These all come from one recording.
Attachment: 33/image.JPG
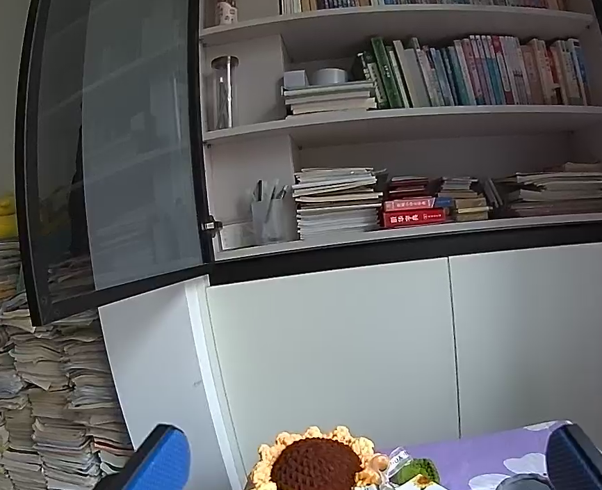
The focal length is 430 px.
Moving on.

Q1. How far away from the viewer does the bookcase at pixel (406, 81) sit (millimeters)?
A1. The depth is 1006 millimeters.

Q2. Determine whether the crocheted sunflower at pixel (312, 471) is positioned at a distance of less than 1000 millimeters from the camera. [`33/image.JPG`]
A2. Yes.

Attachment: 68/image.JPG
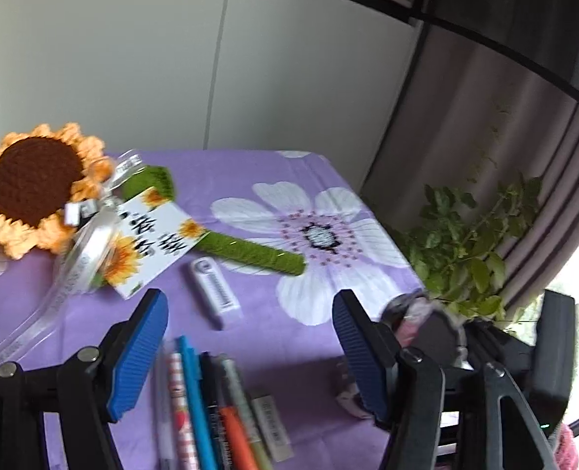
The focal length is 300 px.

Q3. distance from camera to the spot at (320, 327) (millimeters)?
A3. Roughly 288 millimeters.

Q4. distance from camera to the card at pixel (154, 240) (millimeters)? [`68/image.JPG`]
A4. Depth: 271 millimeters.

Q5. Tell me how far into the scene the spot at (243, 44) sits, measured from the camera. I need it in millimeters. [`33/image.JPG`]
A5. Somewhere near 977 millimeters.

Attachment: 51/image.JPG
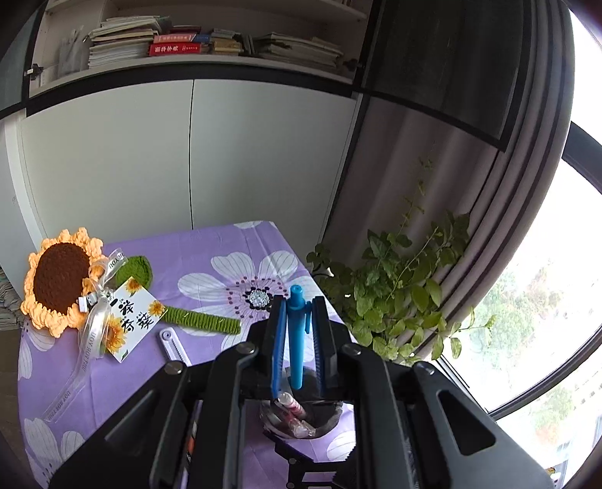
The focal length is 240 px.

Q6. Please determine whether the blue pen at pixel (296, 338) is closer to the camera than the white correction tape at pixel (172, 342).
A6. Yes.

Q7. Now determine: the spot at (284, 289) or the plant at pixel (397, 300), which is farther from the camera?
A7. The plant at pixel (397, 300) is further.

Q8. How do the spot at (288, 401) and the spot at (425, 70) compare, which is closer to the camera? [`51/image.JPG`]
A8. The spot at (288, 401) is closer to the camera.

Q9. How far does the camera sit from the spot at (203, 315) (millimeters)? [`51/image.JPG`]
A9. Estimated at 303 millimeters.

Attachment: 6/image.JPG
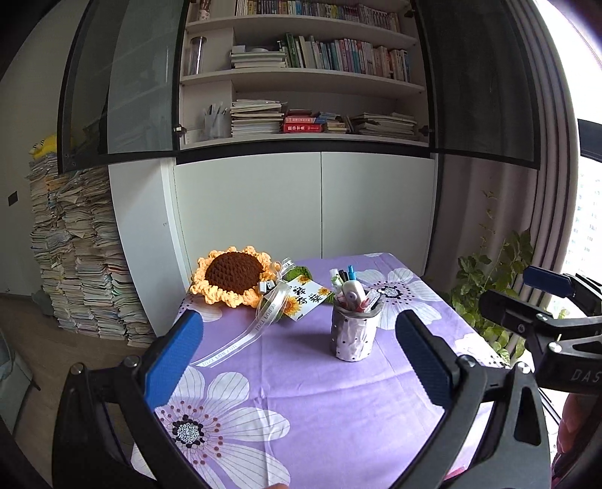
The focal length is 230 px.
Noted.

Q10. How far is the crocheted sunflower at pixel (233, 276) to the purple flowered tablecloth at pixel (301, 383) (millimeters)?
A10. 260 millimeters

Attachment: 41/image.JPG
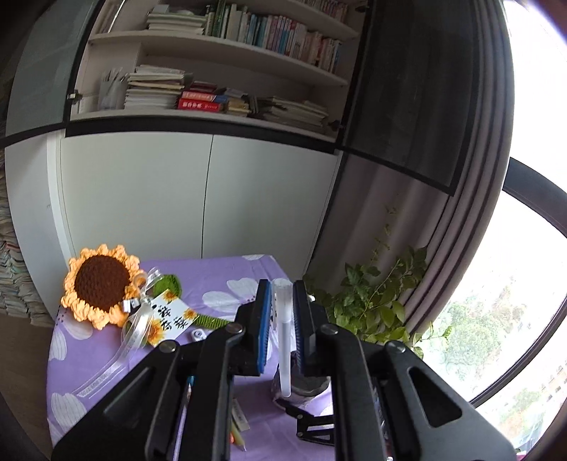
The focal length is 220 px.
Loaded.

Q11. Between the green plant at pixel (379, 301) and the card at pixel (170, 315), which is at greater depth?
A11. It's the green plant.

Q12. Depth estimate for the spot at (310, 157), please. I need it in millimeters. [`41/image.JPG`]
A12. Around 812 millimeters.

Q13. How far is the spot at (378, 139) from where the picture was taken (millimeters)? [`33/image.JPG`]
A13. The camera is 1146 millimeters from the spot at (378, 139).

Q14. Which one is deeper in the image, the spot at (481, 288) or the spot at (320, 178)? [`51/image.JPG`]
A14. The spot at (320, 178) lies farther out.

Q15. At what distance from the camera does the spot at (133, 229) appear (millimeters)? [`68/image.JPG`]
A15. Estimated at 269 millimeters.

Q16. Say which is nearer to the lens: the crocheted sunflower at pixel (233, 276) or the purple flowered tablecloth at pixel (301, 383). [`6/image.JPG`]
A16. It looks like the purple flowered tablecloth is nearer.

